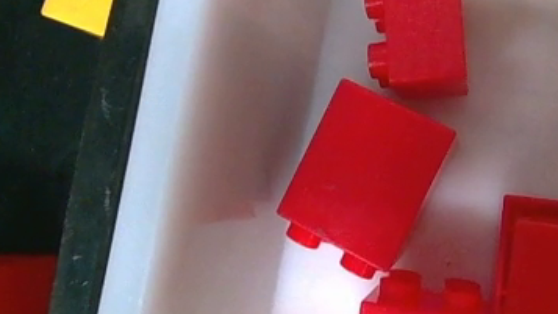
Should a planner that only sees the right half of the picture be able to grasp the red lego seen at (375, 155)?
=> Yes
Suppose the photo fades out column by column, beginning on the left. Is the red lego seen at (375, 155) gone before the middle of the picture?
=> No
